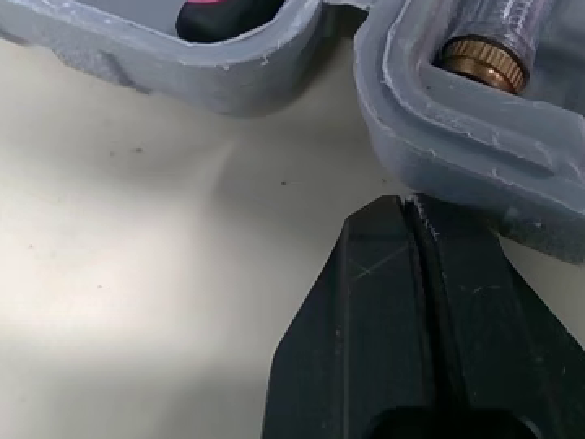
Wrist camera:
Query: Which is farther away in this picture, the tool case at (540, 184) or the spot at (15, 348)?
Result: It would be the spot at (15, 348).
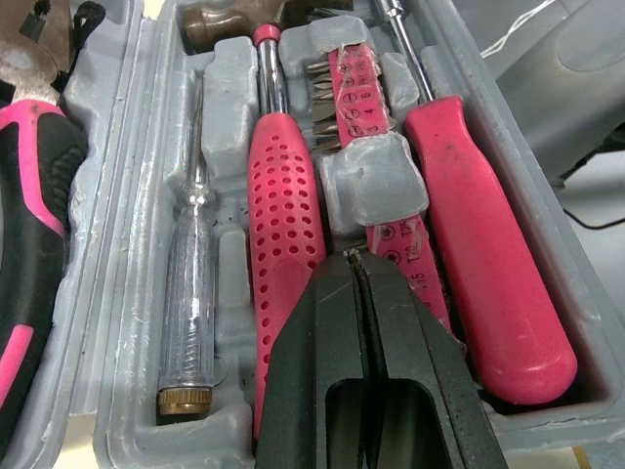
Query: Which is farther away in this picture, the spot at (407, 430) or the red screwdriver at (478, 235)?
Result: It would be the red screwdriver at (478, 235).
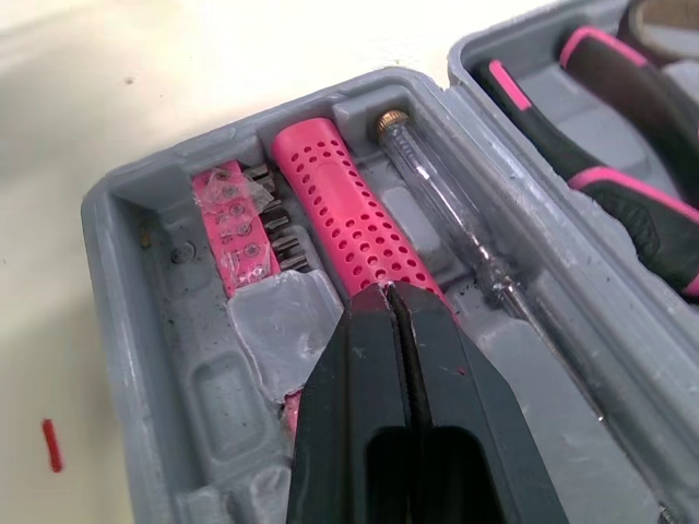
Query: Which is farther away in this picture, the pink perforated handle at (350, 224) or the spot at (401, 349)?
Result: It would be the pink perforated handle at (350, 224).
